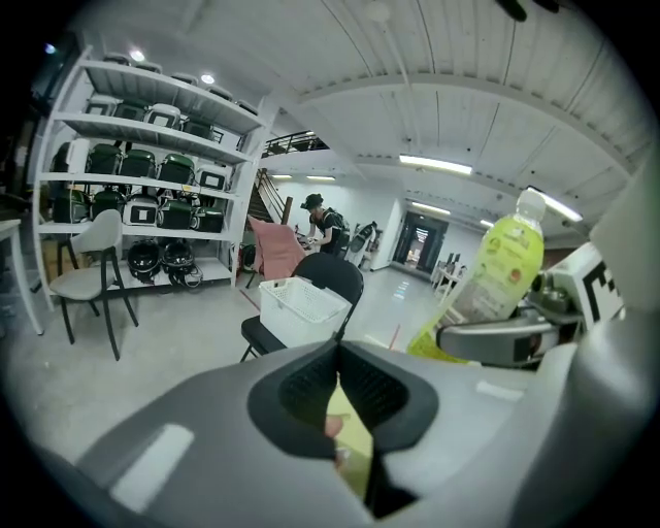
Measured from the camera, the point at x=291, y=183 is 19.0ft away.
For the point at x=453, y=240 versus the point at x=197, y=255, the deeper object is the point at x=453, y=240.
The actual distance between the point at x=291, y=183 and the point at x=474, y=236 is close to 24.1ft.
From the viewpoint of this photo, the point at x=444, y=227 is 16.3ft away.
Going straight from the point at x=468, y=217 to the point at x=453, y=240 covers 3.5ft.
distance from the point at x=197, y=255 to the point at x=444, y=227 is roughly 22.5ft
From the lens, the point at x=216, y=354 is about 2.6ft away.
